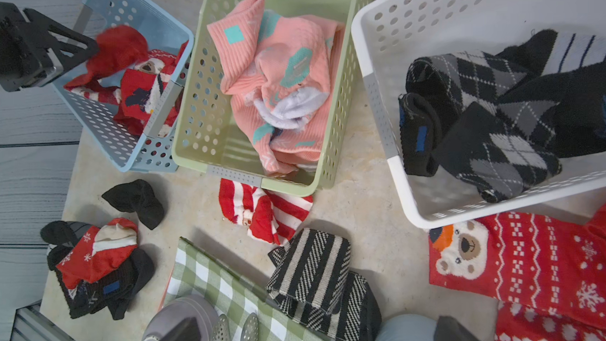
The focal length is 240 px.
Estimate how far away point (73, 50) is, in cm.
31.3
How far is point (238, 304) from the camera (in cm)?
34.4
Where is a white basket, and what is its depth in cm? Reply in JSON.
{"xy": [478, 4], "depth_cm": 26.7}
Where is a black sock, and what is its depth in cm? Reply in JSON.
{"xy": [131, 196], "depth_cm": 42.2}
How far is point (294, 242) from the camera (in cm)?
30.7
